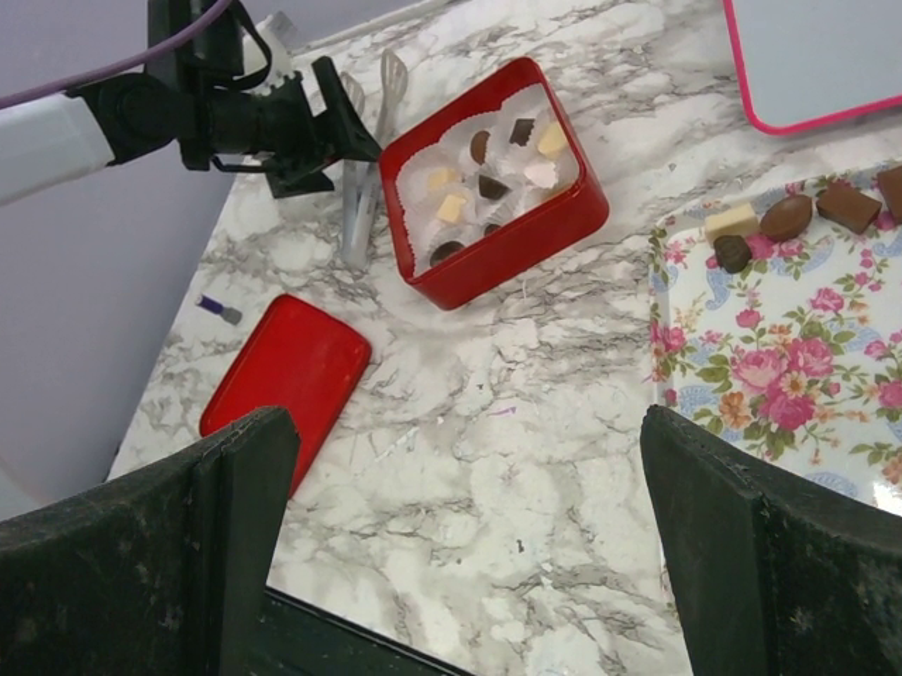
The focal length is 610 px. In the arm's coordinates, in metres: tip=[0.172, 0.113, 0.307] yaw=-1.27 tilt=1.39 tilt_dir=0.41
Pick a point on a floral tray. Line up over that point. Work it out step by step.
Floral tray: at (809, 362)
Where the gripper would land: (719, 564)
Gap right in the picture ~ 0.078 m
Gap up in the picture ~ 0.117 m
Picture right, in the arm's axes = (cos(yaw), sin(yaw)) = (cos(-1.27), sin(-1.27)) = (0.296, -0.955)
Picture up, in the arm's axes = (-sin(yaw), cos(yaw)) = (0.955, 0.296)
Move = gap right * picture right + gap up * picture up = 0.078 * (0.296, -0.955) + 0.117 * (0.955, 0.296) = (0.135, -0.040) m
Target = tip + move = (0.172, 0.113) + (0.135, -0.040) = (0.307, 0.073) m
Length of the move = sqrt(0.135**2 + (-0.040)**2) = 0.141 m
Lined up before the move (within 0.02 m)? 0.141 >= 0.02, so no
